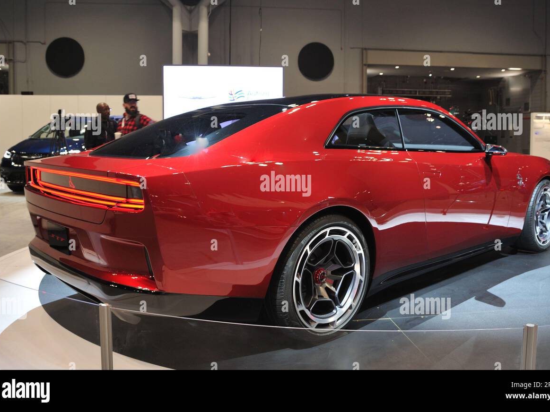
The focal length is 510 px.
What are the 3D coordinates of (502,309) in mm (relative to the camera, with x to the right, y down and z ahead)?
(1229, 559, 2705)

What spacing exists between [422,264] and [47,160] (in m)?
1.95

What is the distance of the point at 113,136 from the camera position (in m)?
6.19

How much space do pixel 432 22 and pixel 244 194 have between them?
45.6 feet

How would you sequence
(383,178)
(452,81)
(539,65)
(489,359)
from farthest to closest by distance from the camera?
(452,81) → (539,65) → (383,178) → (489,359)

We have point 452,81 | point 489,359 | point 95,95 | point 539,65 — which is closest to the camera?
point 489,359

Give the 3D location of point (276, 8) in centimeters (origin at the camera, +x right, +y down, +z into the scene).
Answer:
(5, -529, 1353)

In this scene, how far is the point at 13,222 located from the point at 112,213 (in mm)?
4452

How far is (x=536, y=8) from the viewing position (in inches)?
577

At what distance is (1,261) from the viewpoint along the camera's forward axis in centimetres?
356

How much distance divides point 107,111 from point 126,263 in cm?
451

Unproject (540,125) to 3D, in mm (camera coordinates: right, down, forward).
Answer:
(6749, -2039, 12712)

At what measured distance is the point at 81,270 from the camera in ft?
6.76

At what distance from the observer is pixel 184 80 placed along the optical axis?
10127 mm

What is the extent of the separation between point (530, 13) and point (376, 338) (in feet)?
52.6

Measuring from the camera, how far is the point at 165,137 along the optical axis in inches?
92.3

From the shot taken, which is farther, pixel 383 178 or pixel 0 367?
pixel 383 178

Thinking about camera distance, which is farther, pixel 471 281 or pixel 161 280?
pixel 471 281

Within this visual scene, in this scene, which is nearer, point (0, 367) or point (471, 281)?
point (0, 367)

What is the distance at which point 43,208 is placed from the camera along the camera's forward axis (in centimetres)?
227

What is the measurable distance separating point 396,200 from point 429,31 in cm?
1313

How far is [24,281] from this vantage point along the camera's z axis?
3.15 meters

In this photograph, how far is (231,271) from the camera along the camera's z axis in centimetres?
198
